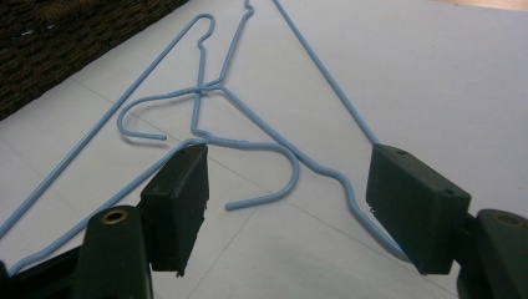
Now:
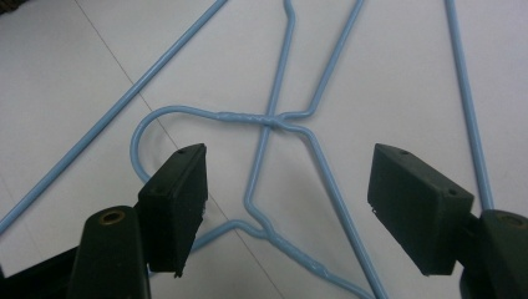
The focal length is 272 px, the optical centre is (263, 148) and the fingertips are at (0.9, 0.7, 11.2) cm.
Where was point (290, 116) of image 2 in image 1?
[211, 83]
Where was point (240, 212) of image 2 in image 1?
[189, 136]
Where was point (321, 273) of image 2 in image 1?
[245, 145]
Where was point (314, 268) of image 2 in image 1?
[241, 144]
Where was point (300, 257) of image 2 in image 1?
[231, 142]
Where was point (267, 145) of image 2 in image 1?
[200, 102]
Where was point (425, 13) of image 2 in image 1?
[277, 26]
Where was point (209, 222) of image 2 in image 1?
[170, 146]
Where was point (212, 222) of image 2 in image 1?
[172, 146]
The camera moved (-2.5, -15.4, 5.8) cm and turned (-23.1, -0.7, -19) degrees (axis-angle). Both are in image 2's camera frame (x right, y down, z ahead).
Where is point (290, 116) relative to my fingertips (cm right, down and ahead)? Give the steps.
Same point in image 1: (211, 83)
Lens distortion: small
With the camera's turn undone = (211, 83) rotated by (23.1, 0.7, 19) degrees = (253, -69)
Parallax in y = -69 - 116 = -185 px
Pixels from centre = -69 - 148 = -217 px
Depth = (focal length × move down - pixels from centre × move ahead) / parallax = (272 × (-15.4) - (-217) × 5.8) / (-185) = (-4188.8 - (-1258.6)) / (-185) = -2930.2 / (-185) = 15.8 cm
Right of the camera = (x - centre x) × depth / focal length = (290 - 263) × 15.8 / 272 = 1.6 cm
Down from the camera = (y - centre y) × depth / focal length = (116 - 148) × 15.8 / 272 = -1.9 cm
Offset = (right, down, depth) - fingertips = (1.6, -1.9, 15.8) - (0.9, 0.7, 11.2) = (0.7, -2.6, 4.6) cm
Between the fingers? no
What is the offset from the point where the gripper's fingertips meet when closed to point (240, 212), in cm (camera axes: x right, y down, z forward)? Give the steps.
Same point in image 1: (189, 136)
Lens distortion: small
With the camera's turn undone = (189, 136) rotated by (23.1, 0.7, 19) degrees = (212, -8)
Parallax in y = -8 - 212 = -220 px
Pixels from centre = -8 - 148 = -156 px
Depth = (focal length × move down - pixels from centre × move ahead) / parallax = (272 × (-15.4) - (-156) × 5.8) / (-220) = (-4188.8 - (-904.8)) / (-220) = -3284 / (-220) = 14.9 cm
Right of the camera = (x - centre x) × depth / focal length = (240 - 263) × 14.9 / 272 = -1.3 cm
Down from the camera = (y - centre y) × depth / focal length = (212 - 148) × 14.9 / 272 = 3.5 cm
Offset = (right, down, depth) - fingertips = (-1.3, 3.5, 14.9) - (0.9, 0.7, 11.2) = (-2.2, 2.8, 3.7) cm
Between the fingers? no
